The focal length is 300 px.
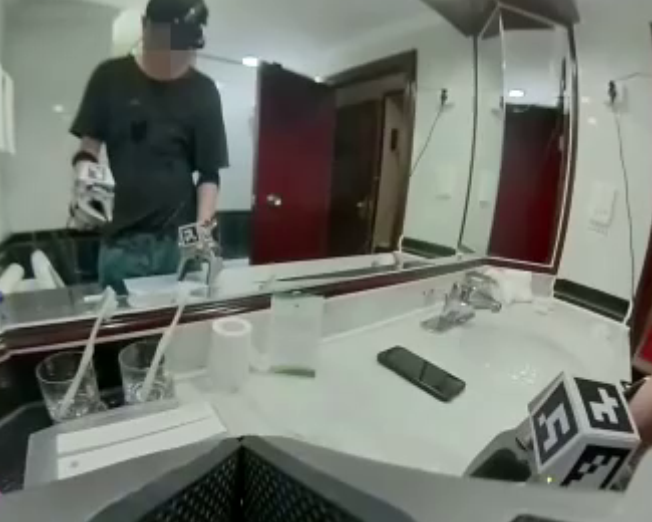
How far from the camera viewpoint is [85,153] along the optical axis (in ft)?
2.344

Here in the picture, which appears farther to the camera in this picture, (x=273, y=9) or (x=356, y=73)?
(x=356, y=73)

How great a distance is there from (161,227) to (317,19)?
62.03 inches

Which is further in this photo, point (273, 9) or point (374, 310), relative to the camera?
point (273, 9)

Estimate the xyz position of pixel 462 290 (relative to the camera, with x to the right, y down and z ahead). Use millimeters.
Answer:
(384, 77, 862)

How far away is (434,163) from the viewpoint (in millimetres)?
1661

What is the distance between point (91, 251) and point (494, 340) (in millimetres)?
1890

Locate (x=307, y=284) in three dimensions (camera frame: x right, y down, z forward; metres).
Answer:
(-0.035, 0.046, 0.617)

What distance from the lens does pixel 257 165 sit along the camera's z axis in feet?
5.820

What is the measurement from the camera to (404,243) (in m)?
1.857

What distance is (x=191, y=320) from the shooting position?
43.6cm

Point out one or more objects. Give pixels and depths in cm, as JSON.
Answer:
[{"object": "grey tray", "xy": [43, 462], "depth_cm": 18.5}]

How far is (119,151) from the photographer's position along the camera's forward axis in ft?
2.576

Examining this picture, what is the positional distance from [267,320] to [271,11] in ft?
5.916

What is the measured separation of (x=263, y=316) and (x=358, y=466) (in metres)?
0.461

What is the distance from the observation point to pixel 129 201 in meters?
0.846

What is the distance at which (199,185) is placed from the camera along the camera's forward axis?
994 mm

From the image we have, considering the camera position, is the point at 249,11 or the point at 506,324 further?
the point at 249,11
